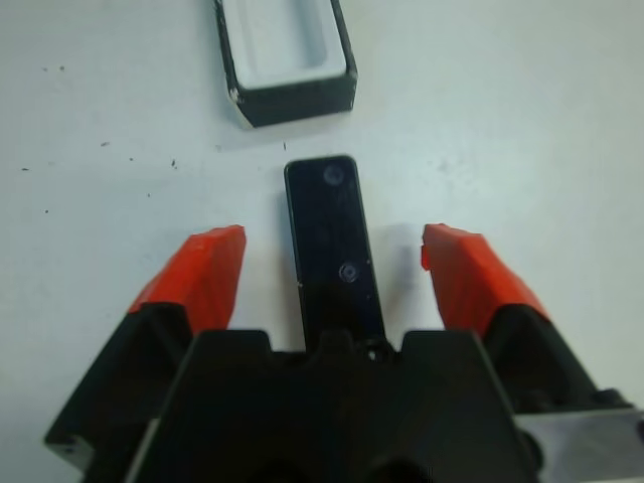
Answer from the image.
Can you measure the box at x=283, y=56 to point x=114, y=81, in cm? About 8.2 cm apart.
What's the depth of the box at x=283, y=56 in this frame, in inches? The depth is 4.4 in.
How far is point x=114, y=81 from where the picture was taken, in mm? 133 mm.
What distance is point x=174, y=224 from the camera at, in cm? 12.4 cm or so.
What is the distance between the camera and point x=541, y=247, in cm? The depth is 12.6 cm.
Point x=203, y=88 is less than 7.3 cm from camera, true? no
